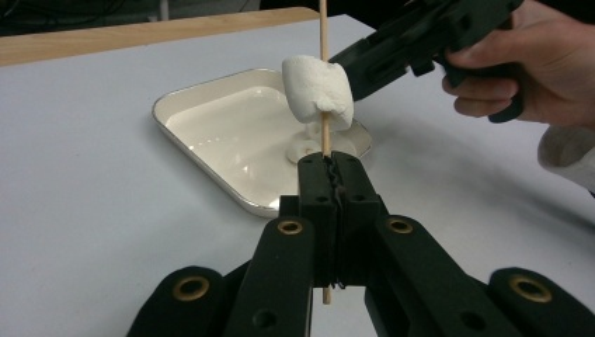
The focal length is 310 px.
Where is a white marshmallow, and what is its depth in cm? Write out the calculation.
Pixel: (315, 79)
Opposite edges: (317, 59), (317, 120)
Span in the image = 120 - 59 = 61 px
True span ≈ 2.7 cm
Depth = focal length · true span / span in the image = 310 · 2.7 / 61 = 13.7 cm
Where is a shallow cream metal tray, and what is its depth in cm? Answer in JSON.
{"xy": [226, 118], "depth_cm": 28.2}
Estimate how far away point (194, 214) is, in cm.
20.5
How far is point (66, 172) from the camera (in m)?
0.21
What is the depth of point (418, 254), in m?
0.07
